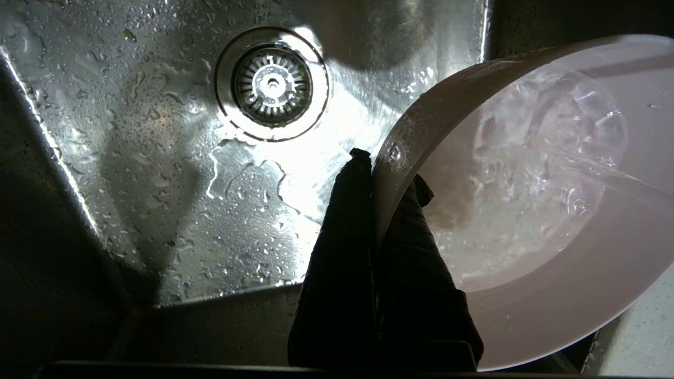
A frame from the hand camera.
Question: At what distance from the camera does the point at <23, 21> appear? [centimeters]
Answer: 29.4 cm

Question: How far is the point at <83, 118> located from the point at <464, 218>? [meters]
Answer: 0.375 m

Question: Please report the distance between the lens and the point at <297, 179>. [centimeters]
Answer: 41.3 cm

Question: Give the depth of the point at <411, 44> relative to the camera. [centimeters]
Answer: 35.2 cm

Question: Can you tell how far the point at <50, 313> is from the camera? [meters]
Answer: 0.331 m

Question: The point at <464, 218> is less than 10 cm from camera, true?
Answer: no

